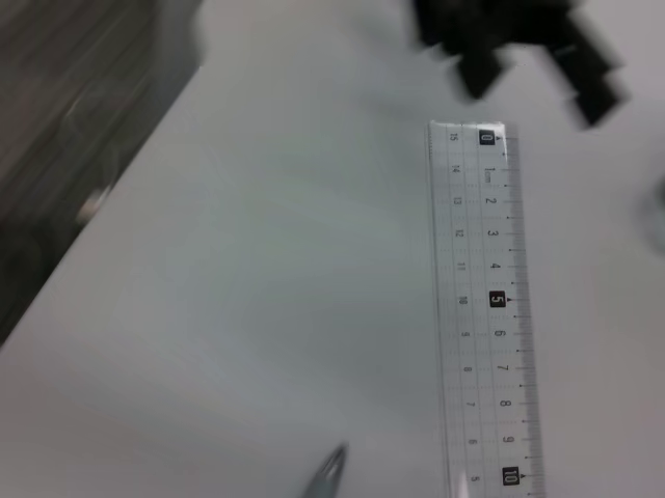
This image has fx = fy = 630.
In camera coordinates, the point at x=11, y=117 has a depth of 133.9 cm.
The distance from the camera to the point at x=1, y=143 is 129.4 cm.
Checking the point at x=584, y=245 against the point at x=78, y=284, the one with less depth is the point at x=78, y=284.
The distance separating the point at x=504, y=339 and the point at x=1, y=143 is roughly 125.9 cm.
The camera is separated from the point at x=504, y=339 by 33.9 cm.
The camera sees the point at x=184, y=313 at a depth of 29.8 cm.
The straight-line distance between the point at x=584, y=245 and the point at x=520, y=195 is 5.2 cm.
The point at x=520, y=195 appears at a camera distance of 42.3 cm.
